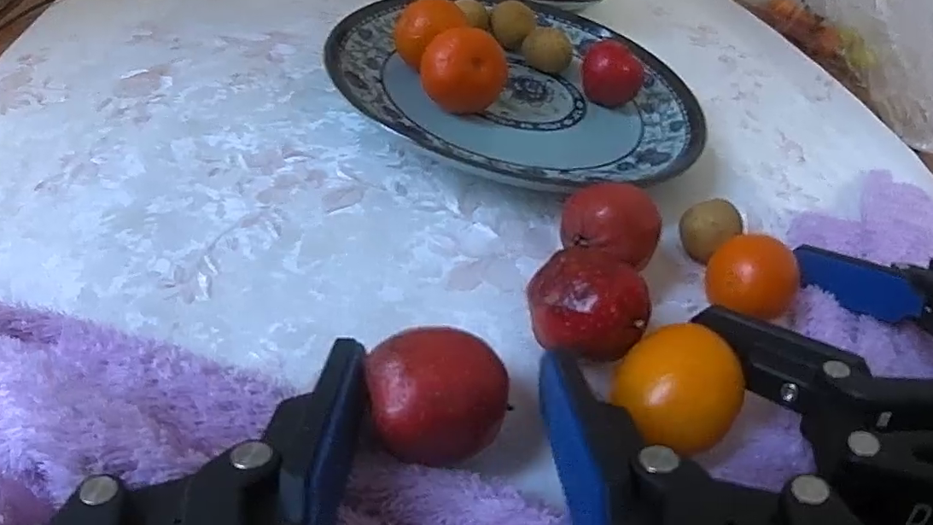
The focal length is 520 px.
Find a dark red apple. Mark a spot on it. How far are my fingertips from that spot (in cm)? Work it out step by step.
Where the fingertips would meet: at (444, 363), depth: about 13.1 cm
Dark red apple: at (589, 305), depth: about 12.1 cm
Ahead = object depth - fingertip depth = 12.1 - 13.1 = -1.0 cm
Right of the fingertips: about 3.5 cm
Down from the fingertips: about -1.6 cm
Total distance = sqrt(ahead^2 + right^2 + down^2) = sqrt((-1.0)^2 + 3.5^2 + (-1.6)^2) = 4.0 cm
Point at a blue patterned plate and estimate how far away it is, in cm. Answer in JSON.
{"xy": [542, 136], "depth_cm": 21.2}
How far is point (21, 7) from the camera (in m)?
0.283
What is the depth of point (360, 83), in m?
0.211
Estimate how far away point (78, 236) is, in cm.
14.4
